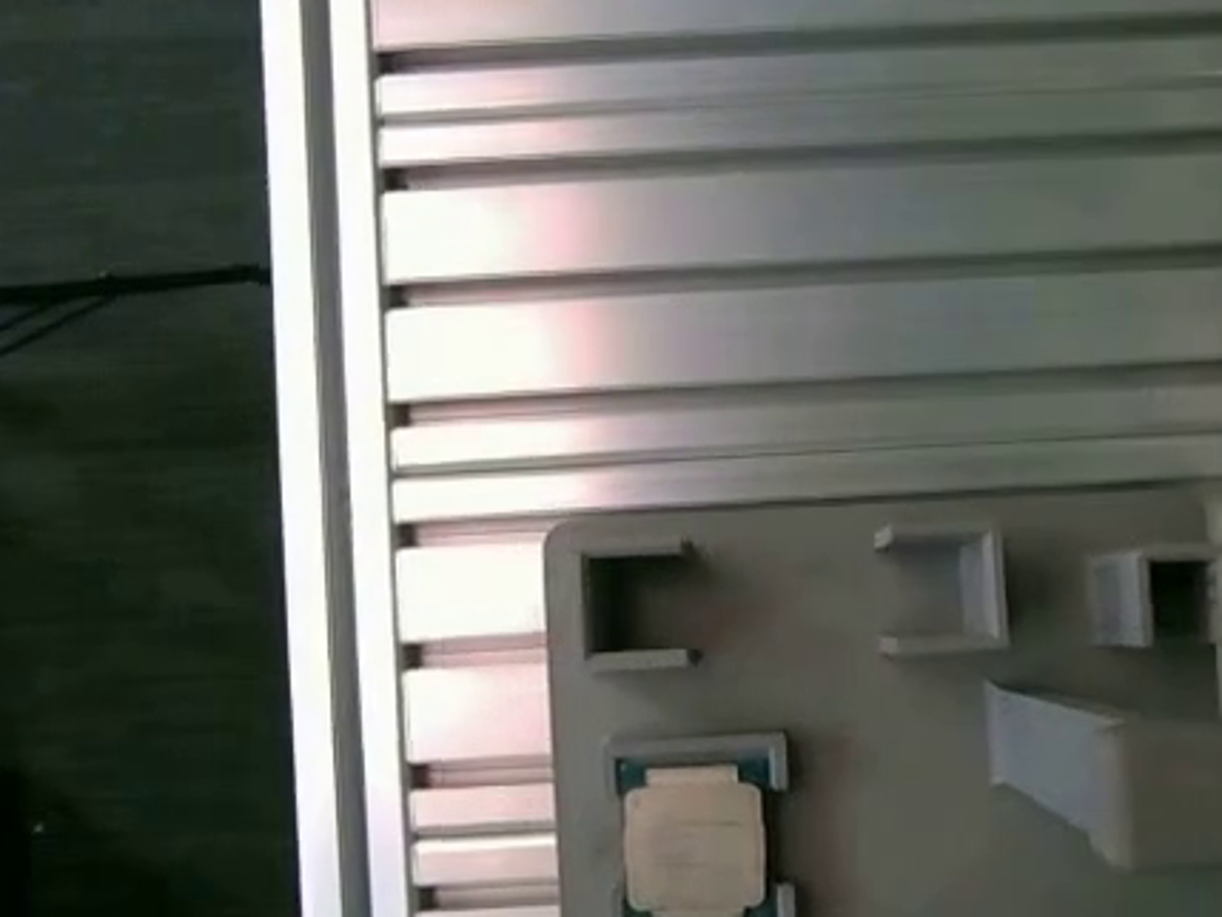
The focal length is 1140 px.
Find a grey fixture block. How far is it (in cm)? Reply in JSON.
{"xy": [1149, 787], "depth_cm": 22.8}
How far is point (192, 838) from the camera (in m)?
1.18
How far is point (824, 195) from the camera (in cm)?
37.9
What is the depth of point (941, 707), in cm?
36.8
